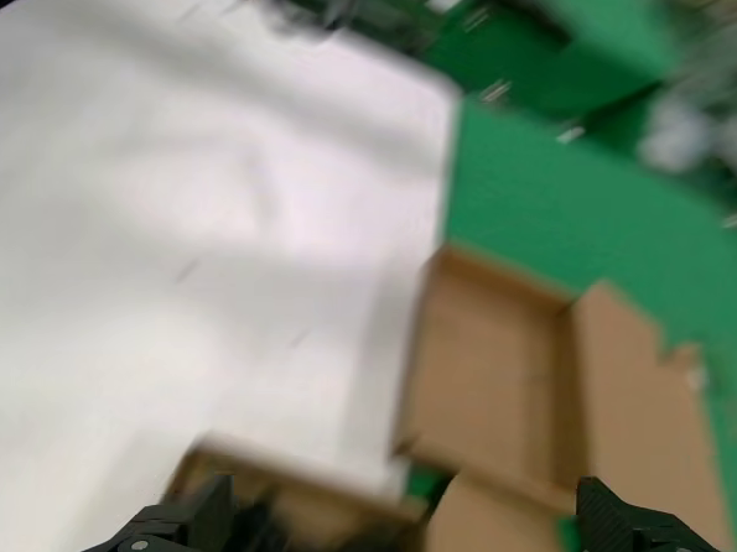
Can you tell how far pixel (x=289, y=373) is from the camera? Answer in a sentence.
Pixel (x=289, y=373) lies at roughly 45.1 centimetres from the camera.
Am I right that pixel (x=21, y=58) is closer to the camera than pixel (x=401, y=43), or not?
Yep
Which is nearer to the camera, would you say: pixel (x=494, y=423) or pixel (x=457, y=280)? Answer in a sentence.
Between pixel (x=494, y=423) and pixel (x=457, y=280), the one that comes first in depth is pixel (x=494, y=423).
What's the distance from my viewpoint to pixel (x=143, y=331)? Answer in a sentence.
The distance from the camera to pixel (x=143, y=331) is 42.9 centimetres.
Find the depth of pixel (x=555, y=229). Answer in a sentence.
The camera sees pixel (x=555, y=229) at a depth of 72.5 centimetres.
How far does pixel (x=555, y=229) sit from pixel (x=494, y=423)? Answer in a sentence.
A straight line from pixel (x=494, y=423) to pixel (x=555, y=229) would be 35.4 centimetres long.
